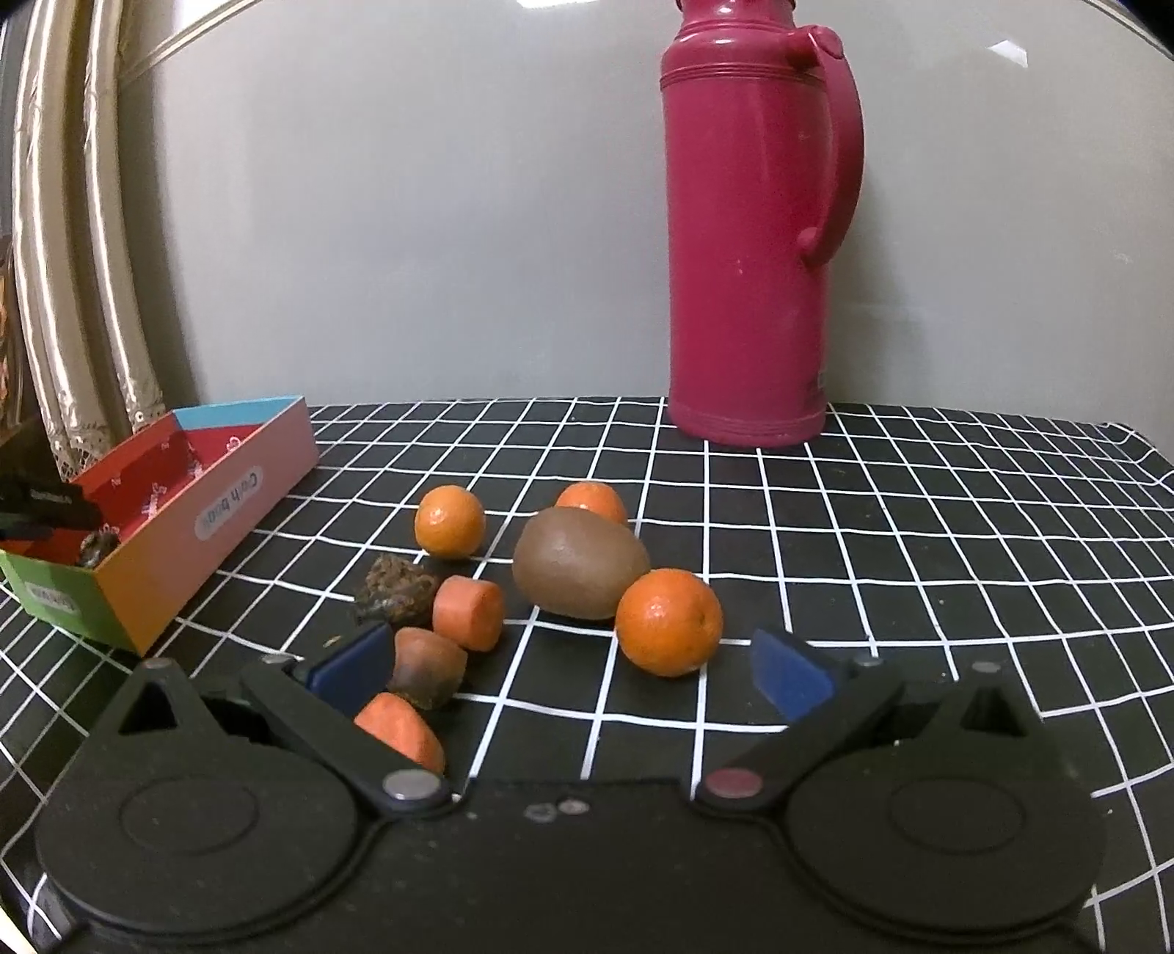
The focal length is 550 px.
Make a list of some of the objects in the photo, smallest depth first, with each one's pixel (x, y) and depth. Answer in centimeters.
1. orange carrot piece: [388, 718]; 16.7 cm
2. orange fruit: [669, 622]; 19.4 cm
3. orange carrot piece: [468, 612]; 21.5 cm
4. brown kiwi fruit: [577, 563]; 22.6 cm
5. colorful cardboard box: [185, 490]; 25.8 cm
6. orange fruit: [450, 521]; 27.3 cm
7. orange fruit: [601, 499]; 27.6 cm
8. red thermos flask: [765, 141]; 28.4 cm

